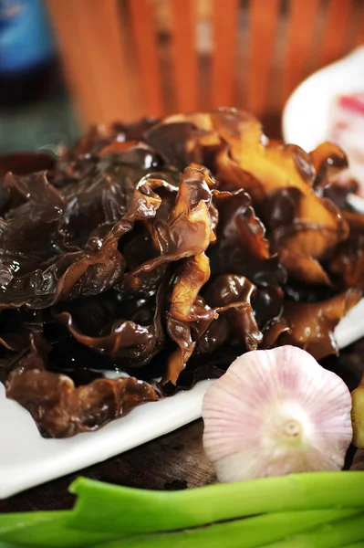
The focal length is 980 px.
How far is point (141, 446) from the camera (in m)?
0.381
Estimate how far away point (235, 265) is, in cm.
39.9
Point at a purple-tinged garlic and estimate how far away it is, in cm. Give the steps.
Pixel: (275, 416)
Edges: (204, 428), (350, 405)
Apparent span = sqrt((350 - 204)^2 + (428 - 405)^2) = 148 px
Physical span ≈ 5.3 cm
Distance = focal length * physical span / apparent span = 980 * 5.3 / 148 = 35.1 cm
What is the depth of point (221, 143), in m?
0.409
